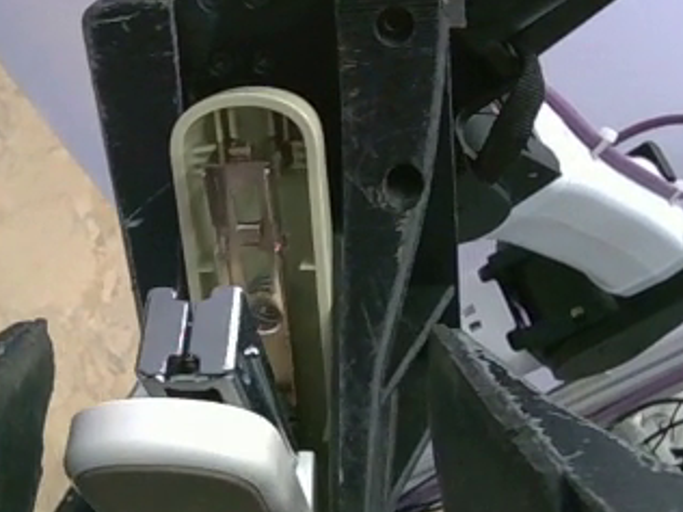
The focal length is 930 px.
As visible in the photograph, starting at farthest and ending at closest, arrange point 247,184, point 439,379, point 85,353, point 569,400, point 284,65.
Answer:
1. point 569,400
2. point 85,353
3. point 284,65
4. point 247,184
5. point 439,379

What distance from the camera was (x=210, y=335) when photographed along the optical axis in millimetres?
134

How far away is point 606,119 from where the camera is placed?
2.813ft

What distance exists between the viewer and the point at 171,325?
0.136 m

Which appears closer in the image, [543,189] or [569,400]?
[543,189]

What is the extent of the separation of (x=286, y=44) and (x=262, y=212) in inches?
1.76

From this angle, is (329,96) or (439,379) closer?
(439,379)

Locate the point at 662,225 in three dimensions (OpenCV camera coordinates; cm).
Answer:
(16.5, -1.6, 48.8)

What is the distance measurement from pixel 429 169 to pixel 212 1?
0.061 metres

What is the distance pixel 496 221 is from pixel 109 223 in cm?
59.7

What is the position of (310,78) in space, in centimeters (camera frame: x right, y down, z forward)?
(-0.7, -3.9, 20.4)

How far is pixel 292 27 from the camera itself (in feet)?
0.657

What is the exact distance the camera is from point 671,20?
0.809 m

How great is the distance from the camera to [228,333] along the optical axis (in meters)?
0.134

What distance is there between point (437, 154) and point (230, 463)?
107 millimetres

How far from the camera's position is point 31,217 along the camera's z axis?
0.790 meters

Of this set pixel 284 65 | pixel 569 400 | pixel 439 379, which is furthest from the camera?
pixel 569 400

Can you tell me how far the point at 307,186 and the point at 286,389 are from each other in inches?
1.55

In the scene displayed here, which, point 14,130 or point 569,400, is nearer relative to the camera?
point 14,130

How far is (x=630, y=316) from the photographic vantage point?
546 millimetres

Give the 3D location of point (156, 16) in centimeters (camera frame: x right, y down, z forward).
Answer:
(-3.9, -5.1, 19.2)

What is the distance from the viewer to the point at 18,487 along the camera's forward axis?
4.89 inches

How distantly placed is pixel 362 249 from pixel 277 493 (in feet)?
0.228
